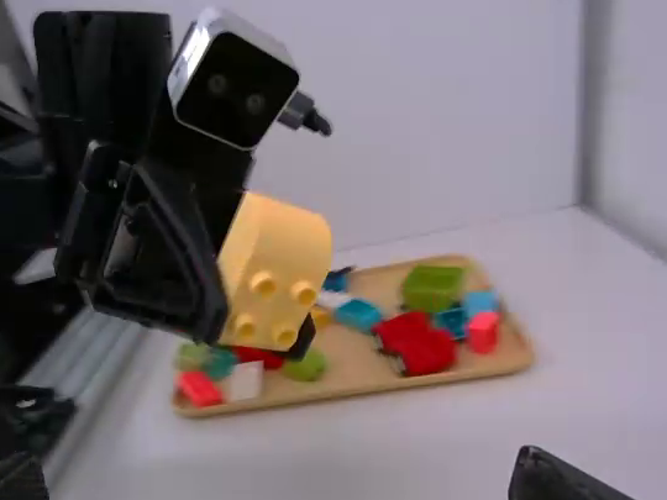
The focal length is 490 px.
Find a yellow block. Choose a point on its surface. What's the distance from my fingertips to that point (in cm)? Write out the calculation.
Where the fingertips would meet: pixel (276, 475), depth ~ 9.5 cm
Yellow block: pixel (279, 248), depth ~ 15.6 cm
Forward = object depth - fingertip depth = 15.6 - 9.5 = 6.1 cm
Right of the fingertips ~ 0.1 cm
Down from the fingertips ~ -5.1 cm
Distance = sqrt(forward**2 + right**2 + down**2) = sqrt(6.1**2 + 0.1**2 + (-5.1)**2) = 8.0 cm
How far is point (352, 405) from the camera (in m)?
0.478
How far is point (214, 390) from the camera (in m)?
0.519
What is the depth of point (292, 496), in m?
0.397
